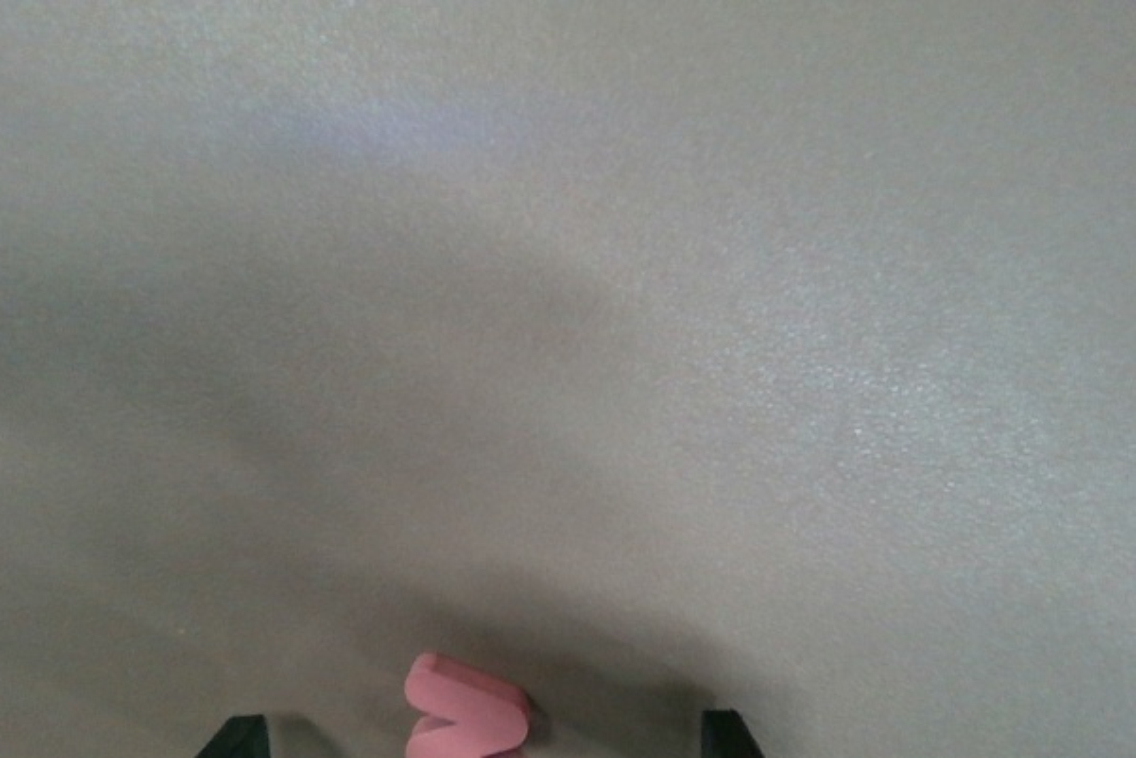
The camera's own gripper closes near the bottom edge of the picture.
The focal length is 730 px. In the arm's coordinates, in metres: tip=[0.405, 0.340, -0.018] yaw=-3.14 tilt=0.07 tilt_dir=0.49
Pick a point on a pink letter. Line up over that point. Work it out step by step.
Pink letter: at (465, 749)
Going straight down, the gripper lands at: (486, 722)
Gap right in the picture ≈ -0.002 m
Gap up in the picture ≈ 0.006 m, ignoring height (the point only appears below the landing spot because of the viewpoint)
Picture right, in the arm's axes = (cos(yaw), sin(yaw)) = (cos(-3.14), sin(-3.14)) = (-1.000, -0.002)
Picture up, in the arm's axes = (-sin(yaw), cos(yaw)) = (0.002, -1.000)
Move = gap right × picture right + gap up × picture up = -0.002 × (-1.000, -0.002) + 0.006 × (0.002, -1.000) = (0.002, -0.006) m
Target = tip + move = (0.405, 0.340) + (0.002, -0.006) = (0.407, 0.334) m
Length of the move = √(0.002² + (-0.006)²) = 0.006 m
Lined up already (within 0.02 m)? 0.006 < 0.02, so yes
